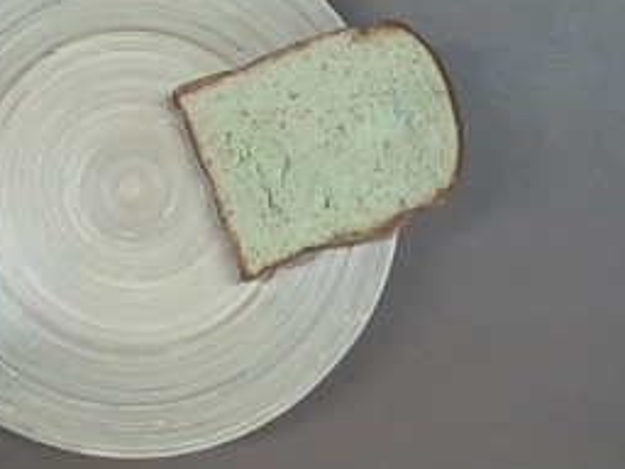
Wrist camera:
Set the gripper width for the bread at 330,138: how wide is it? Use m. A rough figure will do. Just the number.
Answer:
0.14
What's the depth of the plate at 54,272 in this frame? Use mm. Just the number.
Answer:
557
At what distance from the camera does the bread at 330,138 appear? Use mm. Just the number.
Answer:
511
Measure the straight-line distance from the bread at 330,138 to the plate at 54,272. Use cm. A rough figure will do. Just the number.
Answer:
18
